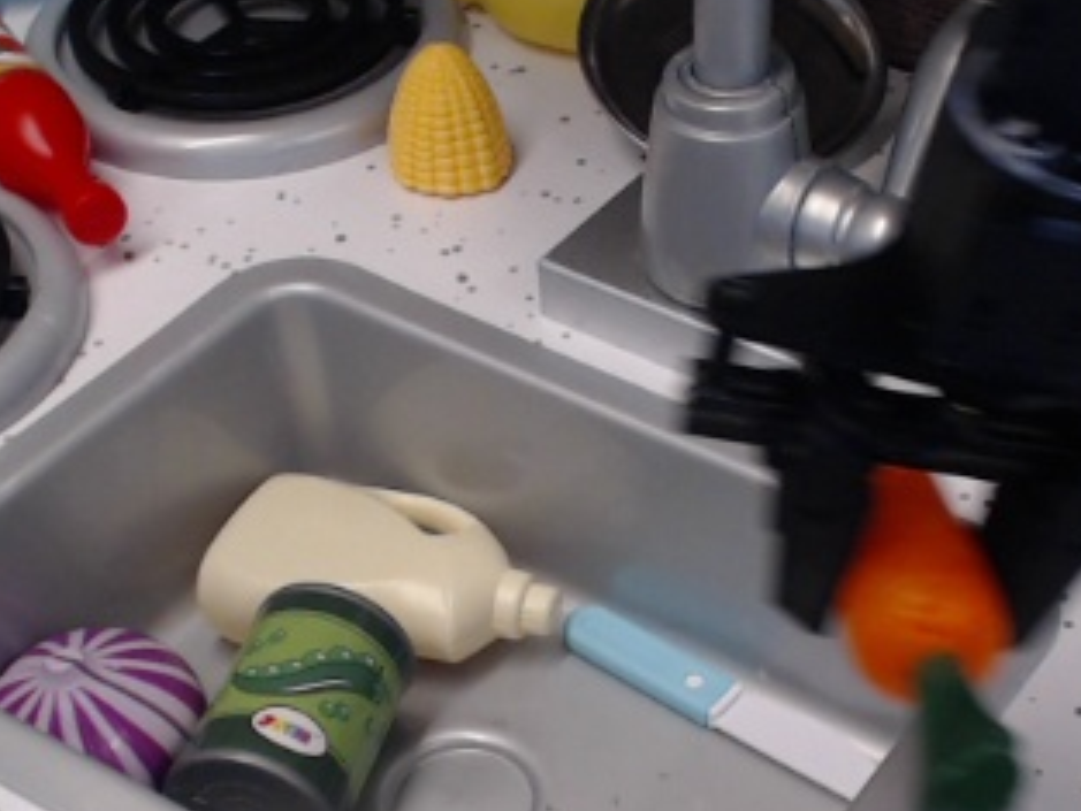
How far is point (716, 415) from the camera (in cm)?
36.8
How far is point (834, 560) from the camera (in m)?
0.38
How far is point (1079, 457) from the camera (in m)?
0.37
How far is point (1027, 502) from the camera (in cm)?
39.5
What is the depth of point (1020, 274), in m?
0.34
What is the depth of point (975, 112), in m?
0.33
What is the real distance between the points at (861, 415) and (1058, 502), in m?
0.04
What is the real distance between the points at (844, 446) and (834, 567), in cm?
3.1
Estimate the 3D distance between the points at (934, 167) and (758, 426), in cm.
5.4
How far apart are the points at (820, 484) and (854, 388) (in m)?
0.02
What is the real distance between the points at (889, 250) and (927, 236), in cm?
1.2
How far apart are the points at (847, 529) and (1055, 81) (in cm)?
9.3
